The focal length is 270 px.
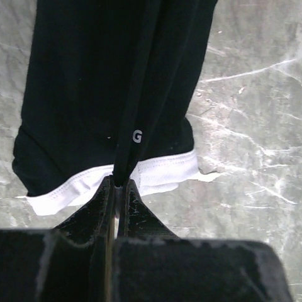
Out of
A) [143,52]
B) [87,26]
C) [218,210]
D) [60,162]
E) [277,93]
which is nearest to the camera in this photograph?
[143,52]

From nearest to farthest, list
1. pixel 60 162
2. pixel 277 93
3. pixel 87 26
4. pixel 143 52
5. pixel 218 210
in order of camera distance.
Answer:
1. pixel 143 52
2. pixel 87 26
3. pixel 60 162
4. pixel 277 93
5. pixel 218 210

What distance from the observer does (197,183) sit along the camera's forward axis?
236mm

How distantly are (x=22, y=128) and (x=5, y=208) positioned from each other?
3.06 inches

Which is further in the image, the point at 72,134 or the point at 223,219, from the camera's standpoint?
the point at 223,219

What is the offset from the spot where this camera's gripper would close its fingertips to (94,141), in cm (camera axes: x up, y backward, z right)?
(2.5, -4.7, -2.5)

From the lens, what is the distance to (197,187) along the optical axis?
9.34 inches

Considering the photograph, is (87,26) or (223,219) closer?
(87,26)

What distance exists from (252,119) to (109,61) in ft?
0.397

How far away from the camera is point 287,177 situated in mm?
247

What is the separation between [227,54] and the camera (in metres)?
0.200

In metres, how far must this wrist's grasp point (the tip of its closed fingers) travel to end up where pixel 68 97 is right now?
0.078

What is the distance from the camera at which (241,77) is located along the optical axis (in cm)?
20.8

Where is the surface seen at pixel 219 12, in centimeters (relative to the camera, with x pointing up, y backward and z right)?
(9.5, -18.9, 4.7)

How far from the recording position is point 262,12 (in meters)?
0.193

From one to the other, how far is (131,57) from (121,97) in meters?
0.027

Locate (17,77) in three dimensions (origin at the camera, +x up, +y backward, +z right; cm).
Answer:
(5.1, -18.4, -9.4)

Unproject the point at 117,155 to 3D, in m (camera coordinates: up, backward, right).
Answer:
(-0.002, -0.149, -0.018)

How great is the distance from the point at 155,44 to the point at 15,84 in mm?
107

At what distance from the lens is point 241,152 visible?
23.1 cm

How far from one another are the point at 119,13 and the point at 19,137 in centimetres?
10.9

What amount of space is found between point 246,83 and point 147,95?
0.098 m

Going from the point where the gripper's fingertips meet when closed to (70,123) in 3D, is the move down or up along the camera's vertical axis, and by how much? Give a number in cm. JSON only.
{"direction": "up", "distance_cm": 3.8}

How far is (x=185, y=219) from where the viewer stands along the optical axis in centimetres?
24.8

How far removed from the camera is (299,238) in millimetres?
276

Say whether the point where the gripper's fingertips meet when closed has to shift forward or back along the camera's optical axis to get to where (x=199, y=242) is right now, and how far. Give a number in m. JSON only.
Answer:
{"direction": "back", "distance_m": 0.115}

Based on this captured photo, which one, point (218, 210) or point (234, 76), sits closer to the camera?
point (234, 76)
